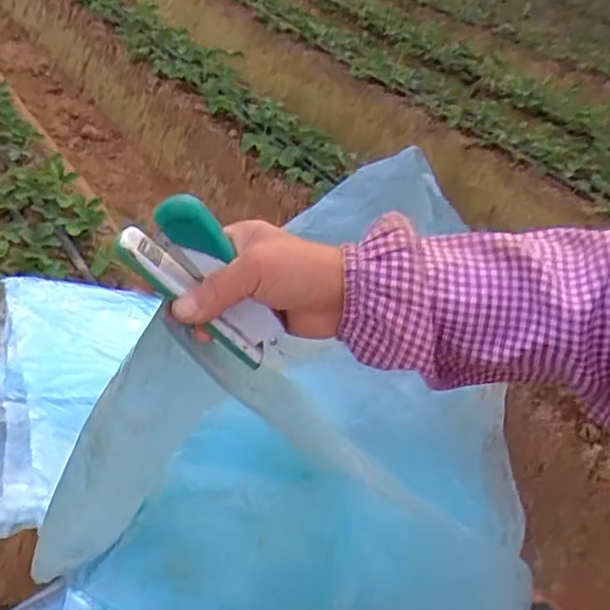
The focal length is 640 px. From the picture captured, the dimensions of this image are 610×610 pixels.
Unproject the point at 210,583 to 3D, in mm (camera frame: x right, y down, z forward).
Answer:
(-124, 368, 840)

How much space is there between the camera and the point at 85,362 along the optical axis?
1061mm

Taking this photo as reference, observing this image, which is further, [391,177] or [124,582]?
[391,177]

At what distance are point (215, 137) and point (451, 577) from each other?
1783 millimetres

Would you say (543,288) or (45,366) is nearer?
(543,288)

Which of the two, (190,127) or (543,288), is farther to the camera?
(190,127)

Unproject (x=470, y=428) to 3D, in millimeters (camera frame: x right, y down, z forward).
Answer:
(207, 154, 797)

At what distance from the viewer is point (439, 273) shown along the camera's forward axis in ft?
1.31

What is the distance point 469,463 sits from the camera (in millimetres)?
798

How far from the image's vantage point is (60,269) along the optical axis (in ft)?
4.70

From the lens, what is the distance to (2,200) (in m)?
1.62

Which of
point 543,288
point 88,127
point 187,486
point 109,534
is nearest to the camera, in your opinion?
point 543,288

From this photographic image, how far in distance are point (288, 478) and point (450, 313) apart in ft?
1.71

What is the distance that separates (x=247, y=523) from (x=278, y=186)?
4.228ft

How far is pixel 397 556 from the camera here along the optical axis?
805 millimetres

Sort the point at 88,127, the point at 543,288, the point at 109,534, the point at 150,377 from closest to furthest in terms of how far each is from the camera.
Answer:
1. the point at 543,288
2. the point at 150,377
3. the point at 109,534
4. the point at 88,127

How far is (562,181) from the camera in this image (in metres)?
2.34

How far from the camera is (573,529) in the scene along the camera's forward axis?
1246 millimetres

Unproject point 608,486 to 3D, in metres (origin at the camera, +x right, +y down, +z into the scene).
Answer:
(0.588, 0.353, 1.233)

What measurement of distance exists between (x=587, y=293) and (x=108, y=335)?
914mm

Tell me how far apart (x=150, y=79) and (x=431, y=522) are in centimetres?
220.5

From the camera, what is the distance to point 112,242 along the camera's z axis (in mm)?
1506

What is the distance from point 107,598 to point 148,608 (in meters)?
0.06
